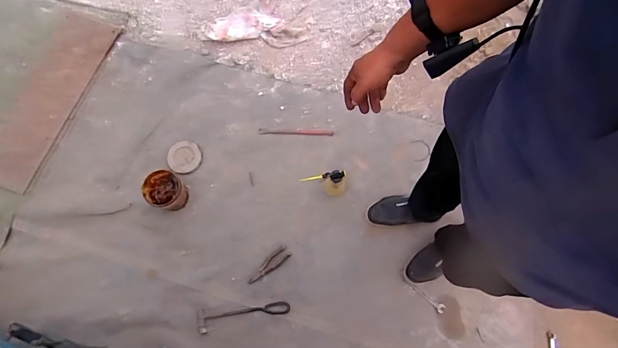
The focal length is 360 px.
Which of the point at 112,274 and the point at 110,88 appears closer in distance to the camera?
the point at 112,274

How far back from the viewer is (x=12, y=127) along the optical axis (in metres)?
1.340

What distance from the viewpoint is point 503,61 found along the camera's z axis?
1.551 ft

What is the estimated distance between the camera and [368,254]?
1.213 metres

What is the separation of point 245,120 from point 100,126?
54.1cm

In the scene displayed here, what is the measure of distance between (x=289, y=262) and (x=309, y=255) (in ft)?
0.240

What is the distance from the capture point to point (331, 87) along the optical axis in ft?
4.523

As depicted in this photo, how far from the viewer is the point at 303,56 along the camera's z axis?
1416 millimetres

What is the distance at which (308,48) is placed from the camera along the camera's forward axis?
1423mm

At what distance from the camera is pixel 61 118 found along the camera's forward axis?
135.7 centimetres

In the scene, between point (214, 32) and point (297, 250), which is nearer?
point (297, 250)

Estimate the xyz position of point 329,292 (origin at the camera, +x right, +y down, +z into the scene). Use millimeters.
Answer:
(68, 395, 1194)

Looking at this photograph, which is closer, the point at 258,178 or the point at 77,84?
the point at 258,178

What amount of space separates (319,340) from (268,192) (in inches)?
20.35

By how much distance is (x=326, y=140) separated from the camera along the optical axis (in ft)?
4.328

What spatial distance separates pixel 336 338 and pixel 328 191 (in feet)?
1.593

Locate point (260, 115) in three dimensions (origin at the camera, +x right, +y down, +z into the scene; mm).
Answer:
(-183, -221, 1362)

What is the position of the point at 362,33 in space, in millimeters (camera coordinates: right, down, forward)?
(214, -564, 1435)

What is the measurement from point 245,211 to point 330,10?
0.880m

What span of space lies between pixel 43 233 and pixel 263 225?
0.751 meters

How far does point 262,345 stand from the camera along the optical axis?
44.73 inches
